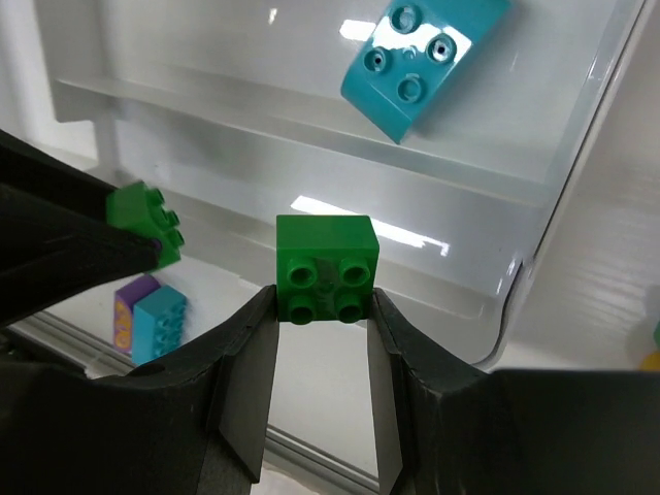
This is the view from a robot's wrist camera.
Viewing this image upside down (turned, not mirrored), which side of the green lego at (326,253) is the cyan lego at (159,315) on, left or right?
Right.
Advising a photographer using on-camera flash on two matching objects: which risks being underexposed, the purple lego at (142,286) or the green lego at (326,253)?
The purple lego.
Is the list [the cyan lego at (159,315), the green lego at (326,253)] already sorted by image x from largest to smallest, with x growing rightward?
No.
